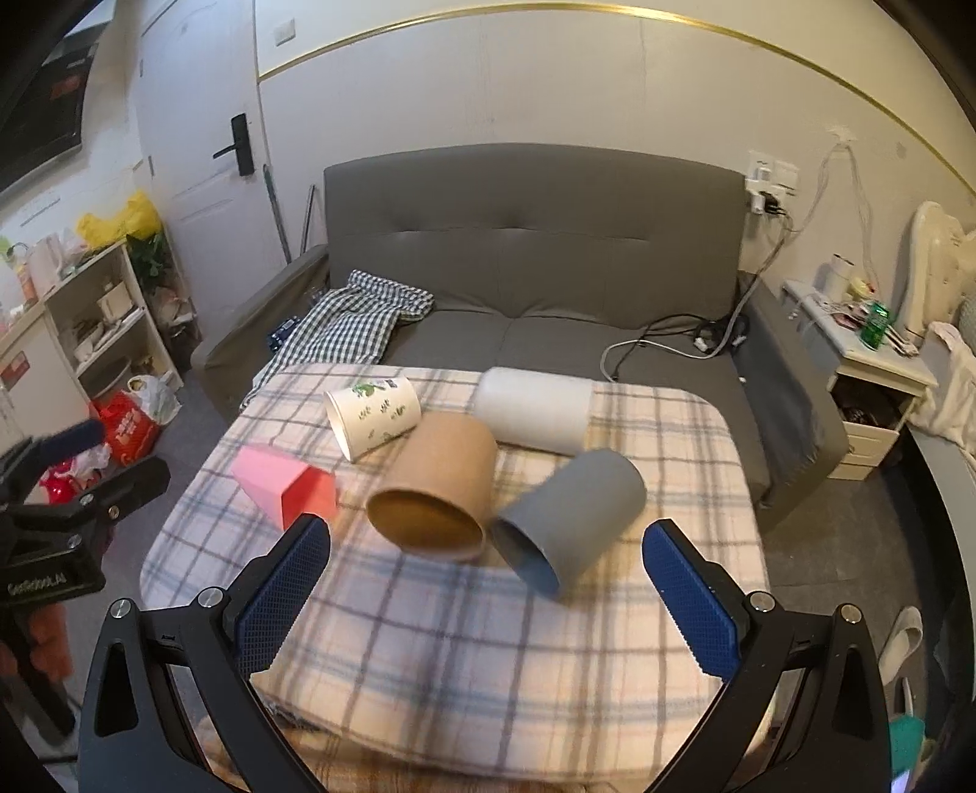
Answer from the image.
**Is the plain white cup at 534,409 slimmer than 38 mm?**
no

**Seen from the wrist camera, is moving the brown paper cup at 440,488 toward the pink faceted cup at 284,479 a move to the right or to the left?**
left

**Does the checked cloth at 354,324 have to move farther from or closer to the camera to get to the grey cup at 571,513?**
closer

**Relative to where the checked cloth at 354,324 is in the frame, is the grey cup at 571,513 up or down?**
down

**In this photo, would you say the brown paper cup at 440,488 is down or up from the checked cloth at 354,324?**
down

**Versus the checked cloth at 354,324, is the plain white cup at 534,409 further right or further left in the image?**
right

